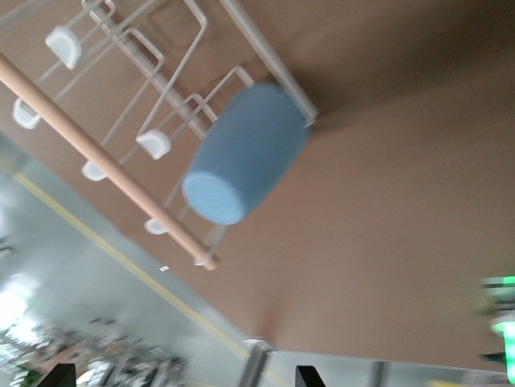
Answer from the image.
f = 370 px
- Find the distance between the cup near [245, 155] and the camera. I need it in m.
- roughly 0.279 m
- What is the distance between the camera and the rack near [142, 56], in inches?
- roughly 15.5 in
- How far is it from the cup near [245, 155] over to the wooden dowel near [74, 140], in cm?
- roughly 12.5 cm
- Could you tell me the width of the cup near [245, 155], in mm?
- roughly 72 mm
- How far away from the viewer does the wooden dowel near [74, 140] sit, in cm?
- roughly 26.7 cm
